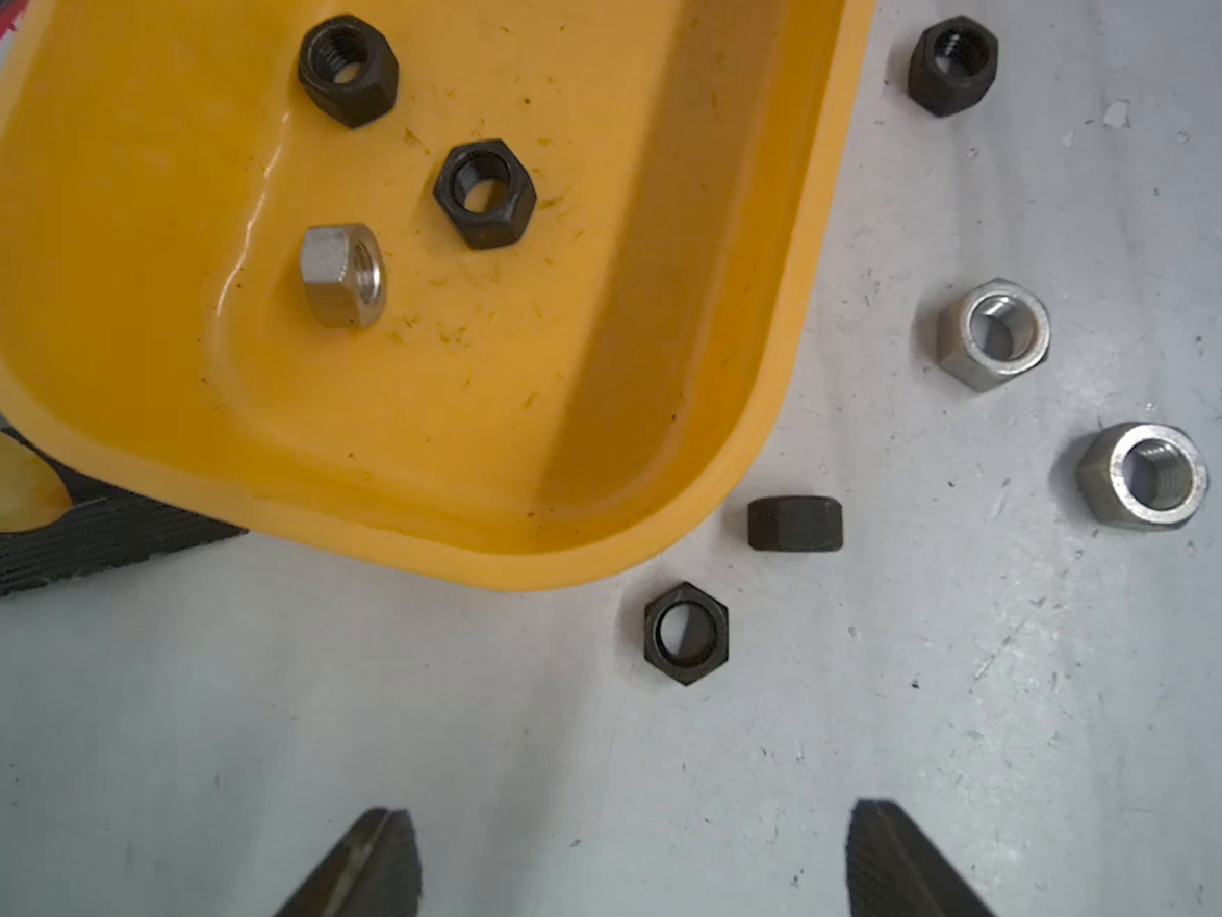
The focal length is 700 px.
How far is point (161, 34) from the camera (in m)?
0.16
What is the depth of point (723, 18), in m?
0.20
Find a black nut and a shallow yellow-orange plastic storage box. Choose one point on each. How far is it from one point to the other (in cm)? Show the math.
Black nut: pixel (345, 52), depth: about 19.4 cm
Shallow yellow-orange plastic storage box: pixel (511, 438), depth: about 18.3 cm
Offset in the image plane: about 11.1 cm
Depth offset = 19.4 - 18.3 = 1.1 cm
Distance = sqrt(offset in the image plane^2 + depth offset^2) = sqrt(11.1^2 + 1.1^2) = 11.2 cm
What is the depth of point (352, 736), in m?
0.18
